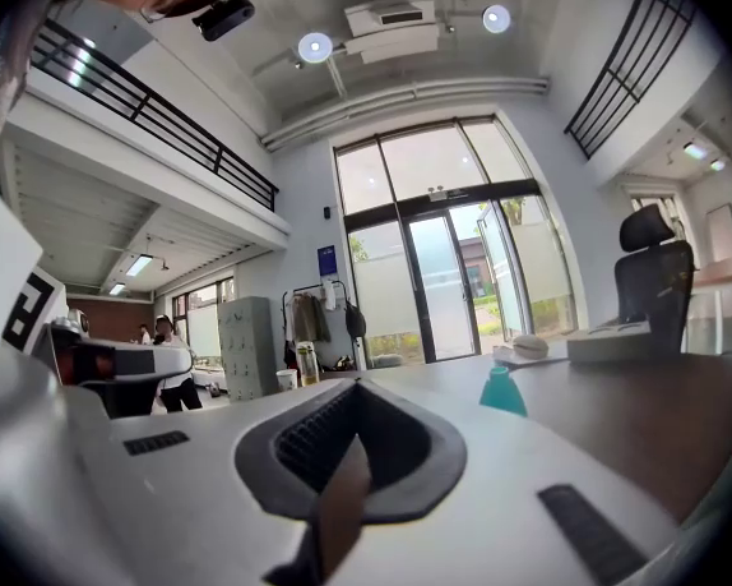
farther from camera: pixel (367, 368) than the teal container at pixel (504, 390)? (yes/no) yes
Next, the distance between the teal container at pixel (504, 390) and pixel (373, 129). [cm] Number only. 430
Compute the depth of pixel (256, 383) in camera coordinates. [cm] Number only. 255
Is the separation between pixel (373, 129) and the camera under 100 centimeters? (yes/no) no
Which would the camera see as farther away: pixel (203, 259) or pixel (344, 336)? pixel (203, 259)
Determine the distance from pixel (203, 259) to pixel (367, 368). [cm] Number only. 396
If I drew a straight line from pixel (495, 134) to pixel (328, 259), how long would it be? [cm] Number only. 390
